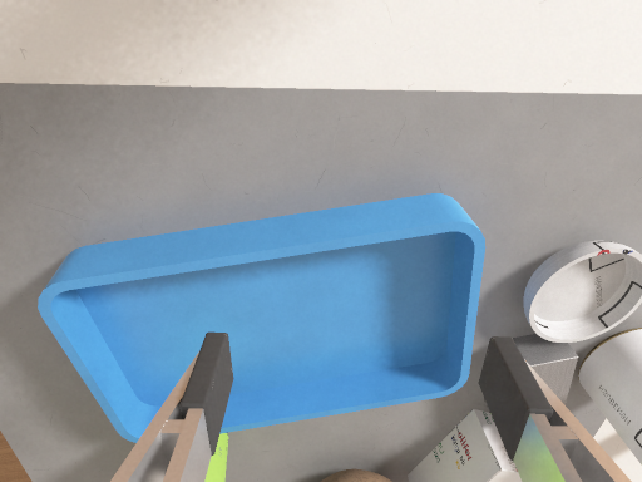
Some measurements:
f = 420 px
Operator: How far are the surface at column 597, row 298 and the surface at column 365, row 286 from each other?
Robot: 0.17m
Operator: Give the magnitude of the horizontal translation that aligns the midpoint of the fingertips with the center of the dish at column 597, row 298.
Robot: 0.20m
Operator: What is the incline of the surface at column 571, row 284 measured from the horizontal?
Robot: 0°
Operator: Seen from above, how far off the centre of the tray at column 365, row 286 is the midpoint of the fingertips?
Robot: 0.10m
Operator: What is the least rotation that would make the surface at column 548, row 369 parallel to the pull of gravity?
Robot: 89°
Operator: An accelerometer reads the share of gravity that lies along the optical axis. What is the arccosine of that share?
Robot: 34°
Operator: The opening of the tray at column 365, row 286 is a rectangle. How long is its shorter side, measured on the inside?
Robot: 0.13m
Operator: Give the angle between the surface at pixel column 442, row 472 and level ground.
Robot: 90°
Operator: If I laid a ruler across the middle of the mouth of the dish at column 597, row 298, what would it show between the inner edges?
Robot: 0.07m
